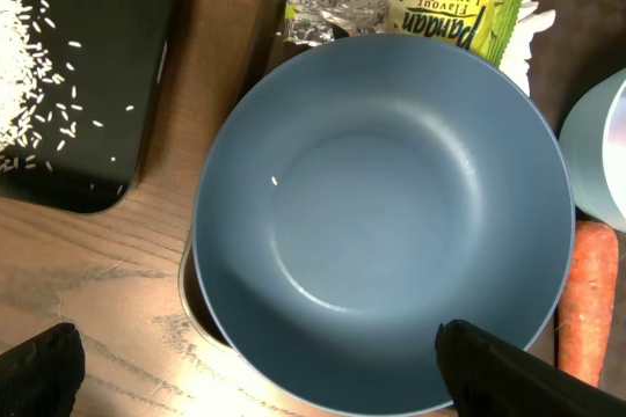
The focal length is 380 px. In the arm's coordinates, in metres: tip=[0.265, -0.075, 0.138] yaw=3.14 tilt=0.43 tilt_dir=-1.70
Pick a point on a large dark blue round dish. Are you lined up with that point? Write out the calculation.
Large dark blue round dish: at (385, 216)
Going straight down, the gripper lands at: (243, 257)
Offset right in the image ≈ 0.091 m
Offset up in the image ≈ 0.025 m
Image right, in the arm's axes = (cos(yaw), sin(yaw)) = (cos(3.14), sin(3.14)) = (-1.000, 0.002)
Image up, in the arm's axes = (-sin(yaw), cos(yaw)) = (-0.002, -1.000)
Move = offset right × image right + offset up × image up = 0.091 × (-1.000, 0.002) + 0.025 × (-0.002, -1.000) = (-0.091, -0.025) m
Target = tip + move = (0.265, -0.075) + (-0.091, -0.025) = (0.174, -0.100) m
Length of the move = √((-0.091)² + (-0.025)²) = 0.094 m
Lined up (within 0.02 m)? 0.094 ≥ 0.02, so no
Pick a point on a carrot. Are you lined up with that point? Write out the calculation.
Carrot: at (586, 305)
Going straight down, the gripper lands at: (243, 257)
Offset right in the image ≈ 0.209 m
Offset up in the image ≈ -0.027 m
Image right, in the arm's axes = (cos(yaw), sin(yaw)) = (cos(3.14), sin(3.14)) = (-1.000, 0.002)
Image up, in the arm's axes = (-sin(yaw), cos(yaw)) = (-0.002, -1.000)
Move = offset right × image right + offset up × image up = 0.209 × (-1.000, 0.002) + (-0.027) × (-0.002, -1.000) = (-0.209, 0.027) m
Target = tip + move = (0.265, -0.075) + (-0.209, 0.027) = (0.056, -0.048) m
Length of the move = √((-0.209)² + 0.027²) = 0.211 m
Lined up (within 0.02 m)? 0.211 ≥ 0.02, so no
